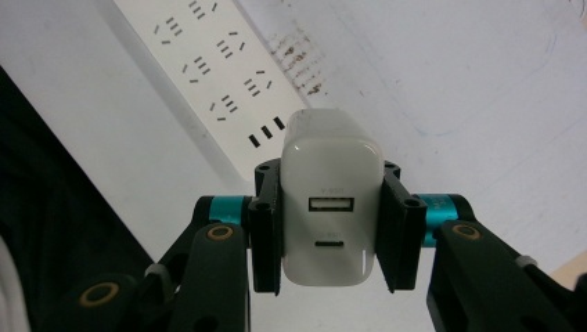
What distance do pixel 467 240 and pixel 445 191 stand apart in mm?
274

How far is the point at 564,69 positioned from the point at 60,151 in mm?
526

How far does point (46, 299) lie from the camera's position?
31.6cm

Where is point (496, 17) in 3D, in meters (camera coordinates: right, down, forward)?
(0.208, -0.152, 0.303)

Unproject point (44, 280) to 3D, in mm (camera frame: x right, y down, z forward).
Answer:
(-260, 119, 314)

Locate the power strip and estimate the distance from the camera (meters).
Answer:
[208, 76], 0.269 meters

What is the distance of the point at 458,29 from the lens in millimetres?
303

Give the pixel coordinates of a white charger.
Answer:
(331, 208)

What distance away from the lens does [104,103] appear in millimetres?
295

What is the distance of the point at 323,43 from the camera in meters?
0.298

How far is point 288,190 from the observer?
9.2cm

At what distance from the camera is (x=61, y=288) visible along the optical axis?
31.5cm

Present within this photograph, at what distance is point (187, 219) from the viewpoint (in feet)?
1.011

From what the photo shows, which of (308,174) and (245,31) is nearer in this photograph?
(308,174)

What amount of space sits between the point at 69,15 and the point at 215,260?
0.344 meters

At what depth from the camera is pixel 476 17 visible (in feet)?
0.993

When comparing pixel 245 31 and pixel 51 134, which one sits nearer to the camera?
pixel 245 31

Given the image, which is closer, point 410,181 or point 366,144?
point 366,144

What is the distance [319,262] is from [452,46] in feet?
0.978
